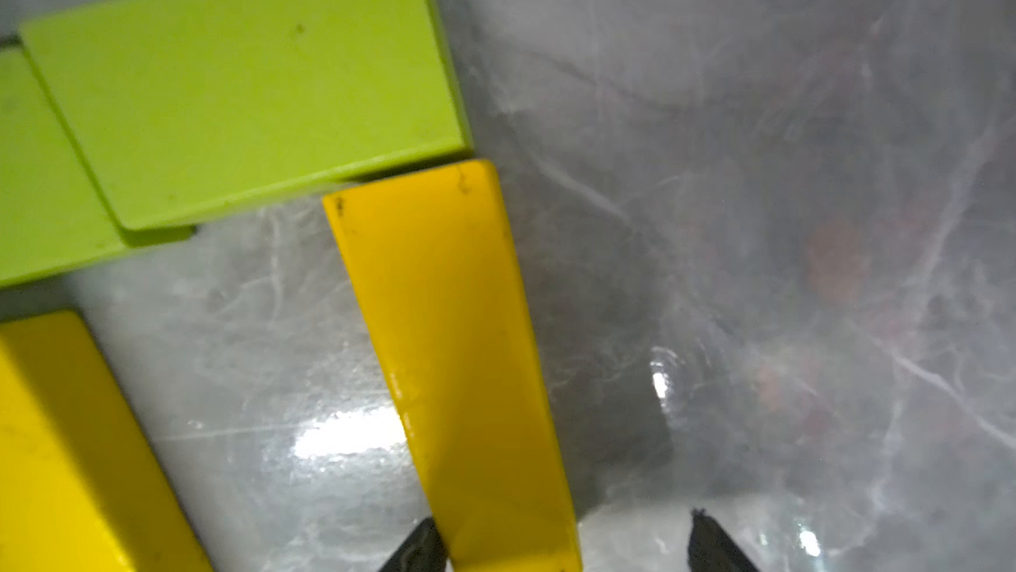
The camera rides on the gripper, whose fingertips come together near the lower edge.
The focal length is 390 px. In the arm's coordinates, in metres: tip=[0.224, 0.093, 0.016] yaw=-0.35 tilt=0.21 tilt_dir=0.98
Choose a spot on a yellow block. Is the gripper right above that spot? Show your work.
Yellow block: at (421, 228)
Going straight down, the gripper lands at: (557, 540)
Gap right in the image ≈ -0.026 m
Gap up in the image ≈ 0.070 m
Image right, in the arm's axes = (cos(yaw), sin(yaw)) = (cos(-0.35), sin(-0.35)) = (0.939, -0.343)
Image up, in the arm's axes = (-sin(yaw), cos(yaw)) = (0.343, 0.939)
Move = gap right · image right + gap up · image up = -0.026 · (0.939, -0.343) + 0.070 · (0.343, 0.939) = (0.000, 0.075) m
Target = tip + move = (0.224, 0.093) + (0.000, 0.075) = (0.224, 0.168) m
Distance to move = √(0.000² + 0.075²) = 0.075 m
Lined up (within 0.02 m)? 0.075 ≥ 0.02, so no
